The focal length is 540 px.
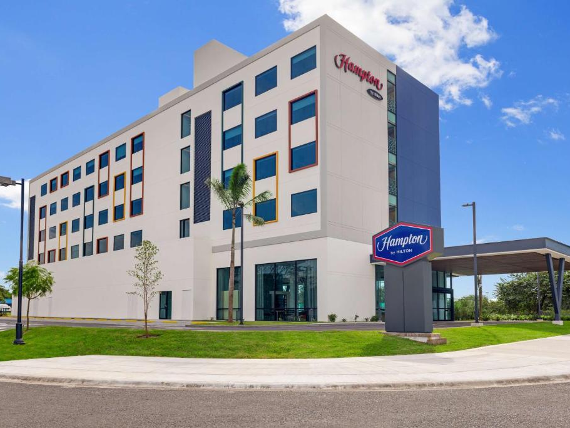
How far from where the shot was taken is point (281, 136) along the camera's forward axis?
149 feet

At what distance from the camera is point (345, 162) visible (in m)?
43.7

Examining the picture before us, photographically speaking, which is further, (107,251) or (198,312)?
(107,251)

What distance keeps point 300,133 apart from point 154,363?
27749 millimetres

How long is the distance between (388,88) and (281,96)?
11671 millimetres

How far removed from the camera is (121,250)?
57.6m

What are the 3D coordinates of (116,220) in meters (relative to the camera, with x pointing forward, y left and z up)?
(65.71, 20.41, -0.83)

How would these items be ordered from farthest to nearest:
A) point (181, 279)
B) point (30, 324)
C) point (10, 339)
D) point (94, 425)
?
point (181, 279) → point (30, 324) → point (10, 339) → point (94, 425)

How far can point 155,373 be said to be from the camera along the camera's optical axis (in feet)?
54.3

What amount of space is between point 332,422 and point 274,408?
1726 mm

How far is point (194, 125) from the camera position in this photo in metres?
55.5

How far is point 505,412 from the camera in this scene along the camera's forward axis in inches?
410

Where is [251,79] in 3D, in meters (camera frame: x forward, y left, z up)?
(49.33, 3.09, 12.27)

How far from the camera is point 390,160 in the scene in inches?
1967

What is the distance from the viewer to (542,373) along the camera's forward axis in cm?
1551

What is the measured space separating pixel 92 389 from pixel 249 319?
30.9 meters

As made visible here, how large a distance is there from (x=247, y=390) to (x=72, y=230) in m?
68.7

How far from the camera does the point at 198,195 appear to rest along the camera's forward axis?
53572 mm

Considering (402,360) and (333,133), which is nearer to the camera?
(402,360)

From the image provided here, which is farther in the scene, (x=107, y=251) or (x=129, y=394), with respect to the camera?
(x=107, y=251)

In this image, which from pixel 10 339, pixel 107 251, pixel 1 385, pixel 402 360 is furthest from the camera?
pixel 107 251

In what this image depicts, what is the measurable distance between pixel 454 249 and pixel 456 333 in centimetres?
1723

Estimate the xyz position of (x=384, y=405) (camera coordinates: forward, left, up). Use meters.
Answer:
(11.33, -2.10, -4.04)
